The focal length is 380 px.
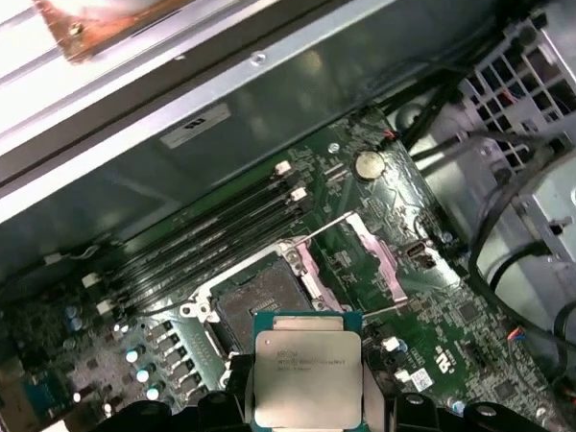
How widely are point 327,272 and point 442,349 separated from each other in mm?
95

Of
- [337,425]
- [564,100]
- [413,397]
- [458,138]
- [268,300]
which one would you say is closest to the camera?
[413,397]

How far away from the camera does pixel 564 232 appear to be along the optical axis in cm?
18.6

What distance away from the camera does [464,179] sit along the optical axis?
0.286 metres

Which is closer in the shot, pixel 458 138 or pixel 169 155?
pixel 169 155

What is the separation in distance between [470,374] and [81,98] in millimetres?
351

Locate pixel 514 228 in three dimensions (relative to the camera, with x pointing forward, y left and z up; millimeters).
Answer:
(282, -168, -10)

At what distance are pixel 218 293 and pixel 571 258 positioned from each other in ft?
0.671

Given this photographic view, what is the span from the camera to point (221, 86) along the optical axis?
0.121 meters

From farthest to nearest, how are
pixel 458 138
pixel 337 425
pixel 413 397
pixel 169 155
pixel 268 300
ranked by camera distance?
1. pixel 458 138
2. pixel 268 300
3. pixel 169 155
4. pixel 337 425
5. pixel 413 397

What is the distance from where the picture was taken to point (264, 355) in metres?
0.152

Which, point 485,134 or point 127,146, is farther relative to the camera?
point 485,134

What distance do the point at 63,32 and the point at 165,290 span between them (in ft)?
0.700

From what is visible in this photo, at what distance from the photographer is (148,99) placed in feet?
0.394

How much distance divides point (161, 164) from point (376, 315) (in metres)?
0.174

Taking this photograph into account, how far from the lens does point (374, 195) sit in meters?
0.270

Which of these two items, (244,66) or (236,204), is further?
(236,204)

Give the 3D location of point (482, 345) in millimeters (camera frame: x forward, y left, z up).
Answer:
(262, -135, -90)

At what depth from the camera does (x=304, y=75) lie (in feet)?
0.552

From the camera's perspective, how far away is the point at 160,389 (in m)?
0.255

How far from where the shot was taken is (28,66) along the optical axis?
0.964 ft

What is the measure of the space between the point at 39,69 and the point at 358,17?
0.280m

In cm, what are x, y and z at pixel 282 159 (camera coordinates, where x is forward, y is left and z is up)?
(27.1, 0.4, 4.0)
